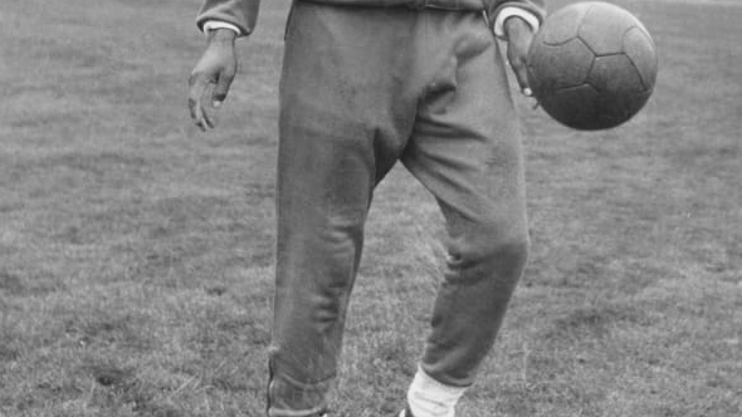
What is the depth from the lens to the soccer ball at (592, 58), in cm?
347.7
